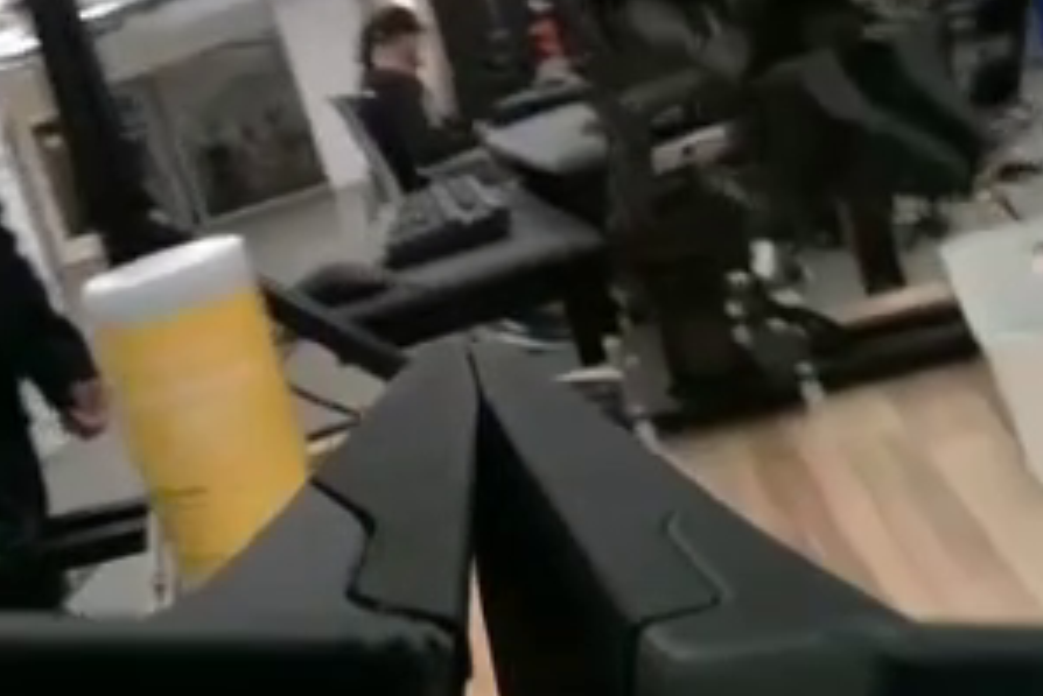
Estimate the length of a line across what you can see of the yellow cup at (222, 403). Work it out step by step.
True size ≈ 10.2 cm
Opposite edges: (128, 436), (287, 381)
Apparent size = √((287 − 128)² + (436 − 381)²) = 168 px
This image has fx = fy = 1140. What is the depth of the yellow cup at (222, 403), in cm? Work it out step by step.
Depth = focal length × true size ÷ apparent size = 1140 × 10.2 ÷ 168 = 69.2 cm
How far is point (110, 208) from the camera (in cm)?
79.8
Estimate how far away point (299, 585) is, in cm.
6.2
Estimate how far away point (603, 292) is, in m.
1.19
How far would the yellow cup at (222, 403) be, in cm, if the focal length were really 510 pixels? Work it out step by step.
Depth = focal length × true size ÷ apparent size = 510 × 10.2 ÷ 168 = 31.0 cm
